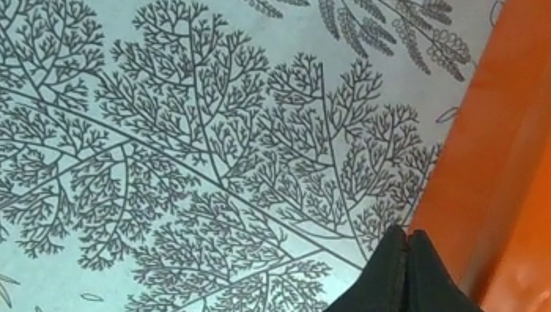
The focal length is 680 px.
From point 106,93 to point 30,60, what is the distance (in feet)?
0.063

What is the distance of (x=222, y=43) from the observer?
18.6 centimetres

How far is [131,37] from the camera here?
18.5 centimetres

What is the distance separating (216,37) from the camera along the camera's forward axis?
18.6cm

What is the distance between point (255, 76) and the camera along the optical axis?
0.618ft

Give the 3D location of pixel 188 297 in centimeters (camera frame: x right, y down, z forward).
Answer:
(-2.4, 4.1, 20.5)

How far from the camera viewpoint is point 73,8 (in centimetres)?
18.4

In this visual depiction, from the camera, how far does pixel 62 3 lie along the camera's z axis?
183 mm

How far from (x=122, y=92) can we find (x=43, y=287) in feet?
0.196

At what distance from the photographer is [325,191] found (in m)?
0.197

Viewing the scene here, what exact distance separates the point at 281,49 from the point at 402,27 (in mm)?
34

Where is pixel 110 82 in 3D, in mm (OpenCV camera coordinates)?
(-41, -19, 189)

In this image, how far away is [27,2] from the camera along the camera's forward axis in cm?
18.3

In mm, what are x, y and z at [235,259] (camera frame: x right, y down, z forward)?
(-10, 30, 203)

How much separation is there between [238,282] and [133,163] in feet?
0.149

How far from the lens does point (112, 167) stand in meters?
0.195

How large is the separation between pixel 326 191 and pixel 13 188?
0.271 ft

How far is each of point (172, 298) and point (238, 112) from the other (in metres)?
0.058
